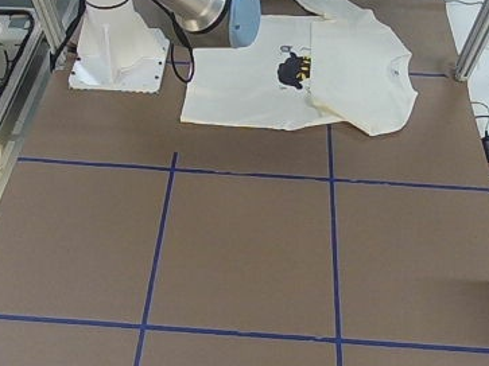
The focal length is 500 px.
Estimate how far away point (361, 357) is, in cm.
98.7
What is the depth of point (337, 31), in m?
1.562
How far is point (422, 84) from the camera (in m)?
1.445
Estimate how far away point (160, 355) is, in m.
0.991
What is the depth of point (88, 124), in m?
1.347
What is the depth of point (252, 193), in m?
1.217
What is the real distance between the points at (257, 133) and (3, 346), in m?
0.769
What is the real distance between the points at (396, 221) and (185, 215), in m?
0.500
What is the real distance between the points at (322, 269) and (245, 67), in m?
0.670
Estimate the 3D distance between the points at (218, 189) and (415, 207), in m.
0.475
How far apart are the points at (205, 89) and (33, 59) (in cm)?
156.8
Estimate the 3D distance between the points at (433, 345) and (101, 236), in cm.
75.1
